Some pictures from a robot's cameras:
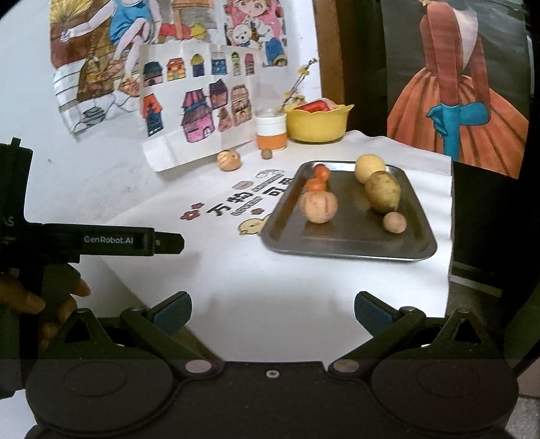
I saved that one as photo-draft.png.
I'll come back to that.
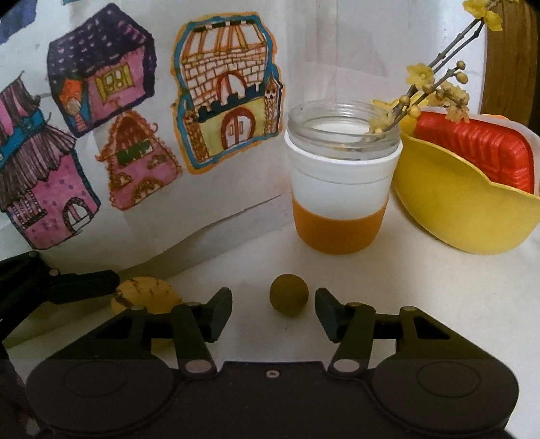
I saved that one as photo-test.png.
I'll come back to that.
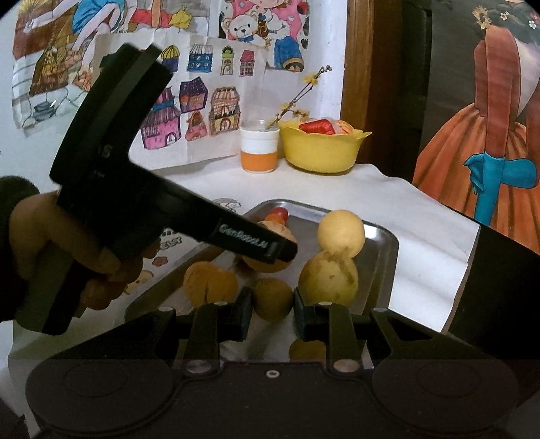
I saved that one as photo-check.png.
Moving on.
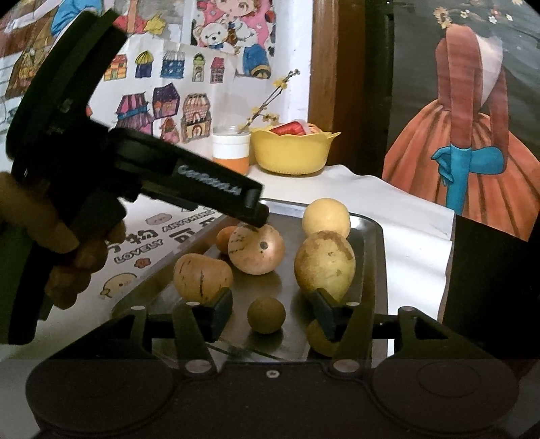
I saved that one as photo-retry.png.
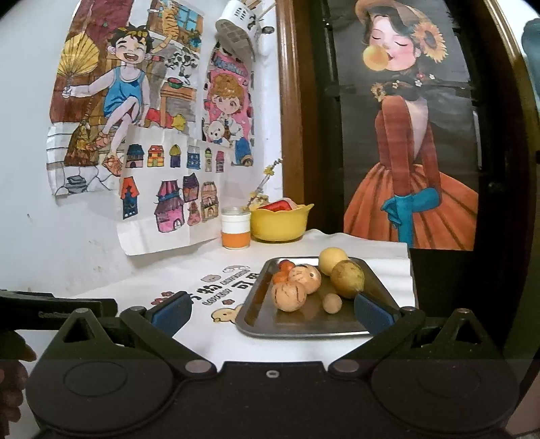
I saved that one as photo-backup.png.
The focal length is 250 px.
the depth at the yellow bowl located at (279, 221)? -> 0.697 m
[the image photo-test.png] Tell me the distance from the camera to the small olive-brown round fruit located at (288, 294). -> 0.161 m
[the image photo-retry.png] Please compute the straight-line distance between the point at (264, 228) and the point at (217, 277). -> 0.070 m
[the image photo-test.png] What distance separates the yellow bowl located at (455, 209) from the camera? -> 0.152 m
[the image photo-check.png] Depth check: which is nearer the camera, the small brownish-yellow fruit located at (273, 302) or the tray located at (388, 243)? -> the small brownish-yellow fruit
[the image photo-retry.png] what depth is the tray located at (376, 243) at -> 0.277 m
